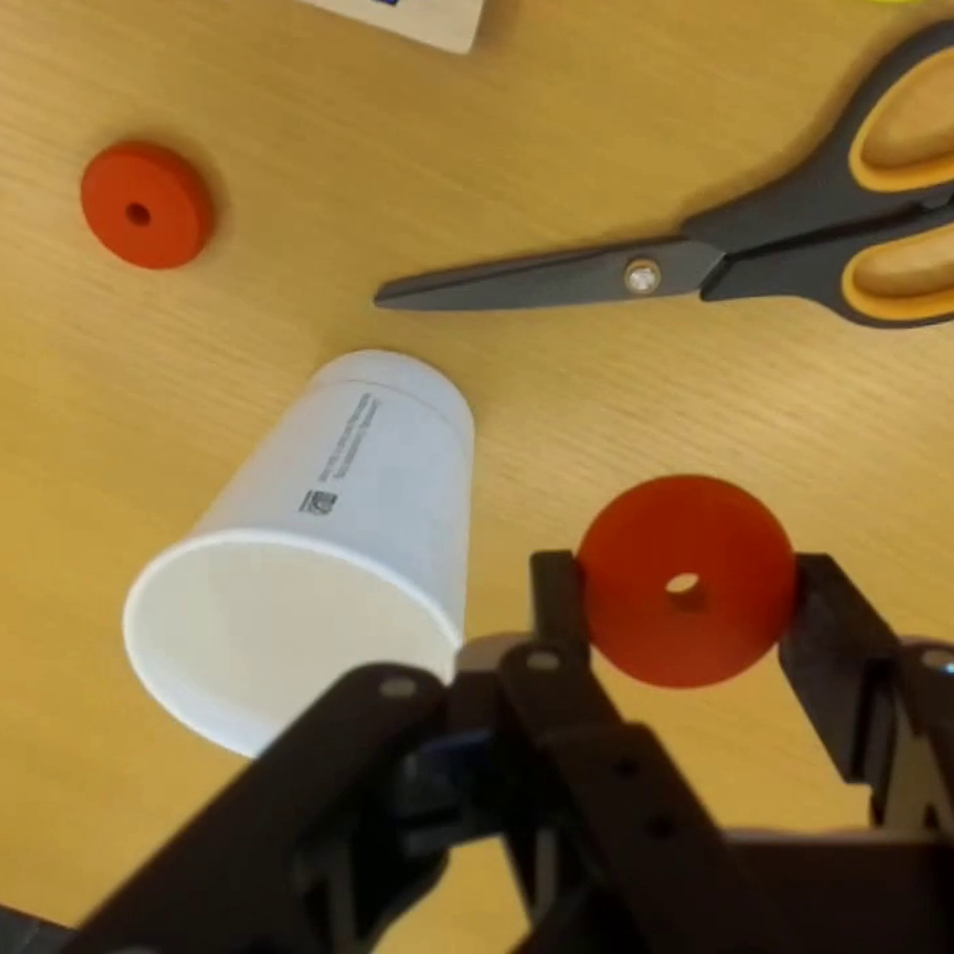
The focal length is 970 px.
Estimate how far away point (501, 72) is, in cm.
25.5
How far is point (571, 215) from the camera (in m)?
0.28
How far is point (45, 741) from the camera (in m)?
0.47
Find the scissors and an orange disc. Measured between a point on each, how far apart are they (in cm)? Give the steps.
Scissors: at (785, 243), depth ≈ 26.7 cm
Orange disc: at (684, 554), depth ≈ 15.4 cm
Offset in the image plane ≈ 9.1 cm
Depth offset = 26.7 − 15.4 = 11.3 cm
Distance = √(offset in the image plane² + depth offset²) = √(9.1² + 11.3²) = 14.5 cm
